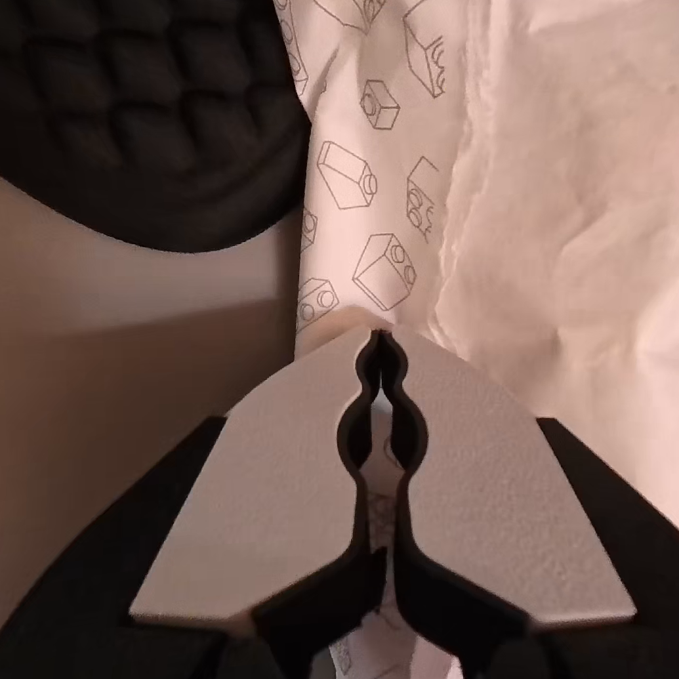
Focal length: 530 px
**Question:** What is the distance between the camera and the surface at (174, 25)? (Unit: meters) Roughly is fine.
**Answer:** Approximately 0.13 m.

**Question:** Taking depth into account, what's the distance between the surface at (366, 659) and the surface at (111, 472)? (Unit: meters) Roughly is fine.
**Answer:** Approximately 0.09 m.

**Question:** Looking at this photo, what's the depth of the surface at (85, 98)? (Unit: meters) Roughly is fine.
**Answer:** Approximately 0.13 m.

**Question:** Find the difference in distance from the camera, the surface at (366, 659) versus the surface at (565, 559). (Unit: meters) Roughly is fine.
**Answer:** Approximately 0.08 m.

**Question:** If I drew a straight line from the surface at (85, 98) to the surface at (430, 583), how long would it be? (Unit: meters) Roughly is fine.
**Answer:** Approximately 0.13 m.

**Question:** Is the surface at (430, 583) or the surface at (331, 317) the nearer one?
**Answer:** The surface at (430, 583).

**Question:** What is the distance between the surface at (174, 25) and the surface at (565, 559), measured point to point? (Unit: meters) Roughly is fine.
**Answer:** Approximately 0.14 m.

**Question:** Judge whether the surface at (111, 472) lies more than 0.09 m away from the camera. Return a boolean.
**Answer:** True

